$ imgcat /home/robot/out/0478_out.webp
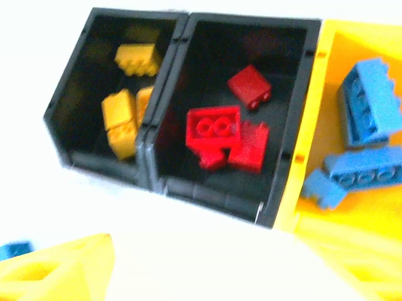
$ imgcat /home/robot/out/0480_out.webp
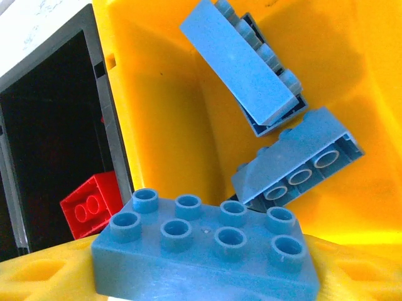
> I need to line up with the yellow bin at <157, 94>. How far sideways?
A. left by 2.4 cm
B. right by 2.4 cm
A
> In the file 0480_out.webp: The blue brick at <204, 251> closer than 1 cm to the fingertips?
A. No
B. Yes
A
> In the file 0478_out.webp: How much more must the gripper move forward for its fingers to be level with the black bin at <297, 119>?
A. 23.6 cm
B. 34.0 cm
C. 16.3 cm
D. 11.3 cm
D
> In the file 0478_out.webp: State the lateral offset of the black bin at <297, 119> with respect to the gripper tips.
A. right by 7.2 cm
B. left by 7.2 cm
A
